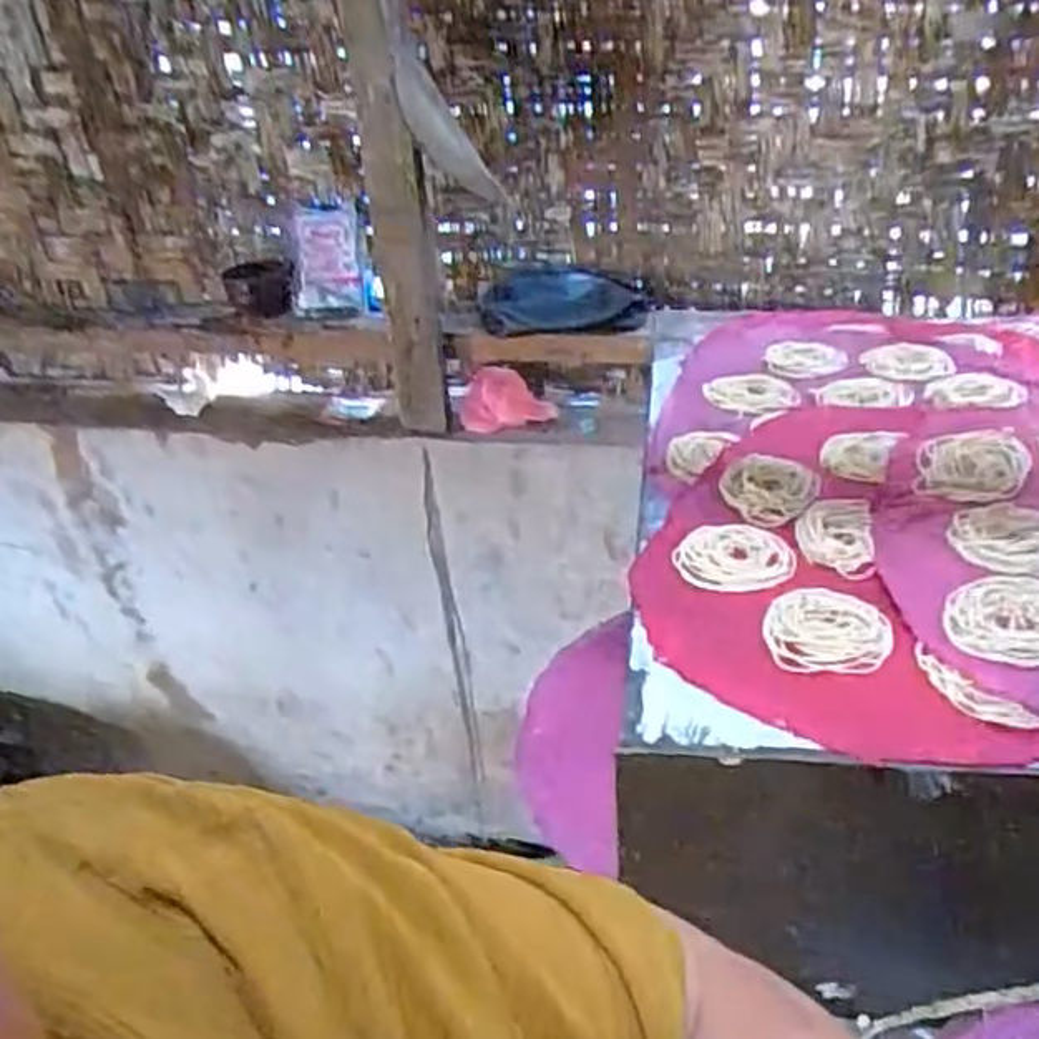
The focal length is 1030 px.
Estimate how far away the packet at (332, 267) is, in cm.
130.5
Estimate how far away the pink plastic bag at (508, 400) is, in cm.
132.9
